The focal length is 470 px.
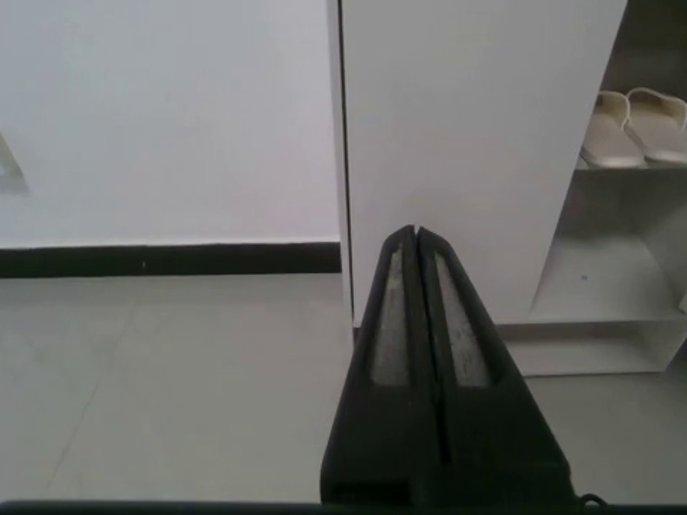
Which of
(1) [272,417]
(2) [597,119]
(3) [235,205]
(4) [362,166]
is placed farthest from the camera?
(3) [235,205]

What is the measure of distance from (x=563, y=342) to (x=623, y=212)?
25.3cm

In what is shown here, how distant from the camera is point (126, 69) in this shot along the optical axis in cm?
67.5

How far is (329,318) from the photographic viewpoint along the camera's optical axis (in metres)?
0.815

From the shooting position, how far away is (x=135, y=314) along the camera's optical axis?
0.848 metres

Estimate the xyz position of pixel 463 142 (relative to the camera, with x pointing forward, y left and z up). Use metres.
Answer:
(0.437, -0.114, 0.109)

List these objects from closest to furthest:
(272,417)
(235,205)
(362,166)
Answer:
(362,166), (272,417), (235,205)

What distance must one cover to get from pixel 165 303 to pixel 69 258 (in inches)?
7.91

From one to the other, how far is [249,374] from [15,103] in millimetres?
523

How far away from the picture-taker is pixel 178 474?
632 millimetres

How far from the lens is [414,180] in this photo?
46.3 cm

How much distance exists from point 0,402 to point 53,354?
9.5cm

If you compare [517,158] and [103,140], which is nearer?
[517,158]

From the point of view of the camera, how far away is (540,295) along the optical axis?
0.647 meters

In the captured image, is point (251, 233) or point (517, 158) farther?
point (251, 233)

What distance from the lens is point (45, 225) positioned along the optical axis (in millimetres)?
854

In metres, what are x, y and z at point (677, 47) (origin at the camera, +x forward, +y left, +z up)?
(0.623, -0.471, 0.296)

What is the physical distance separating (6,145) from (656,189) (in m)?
1.002

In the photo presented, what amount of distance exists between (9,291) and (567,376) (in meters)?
0.997

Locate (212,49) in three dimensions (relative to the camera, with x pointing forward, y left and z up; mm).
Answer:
(653, 177, 284)

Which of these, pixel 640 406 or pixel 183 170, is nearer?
pixel 640 406

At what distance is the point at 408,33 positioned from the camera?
374 mm

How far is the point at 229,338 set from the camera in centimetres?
79.5
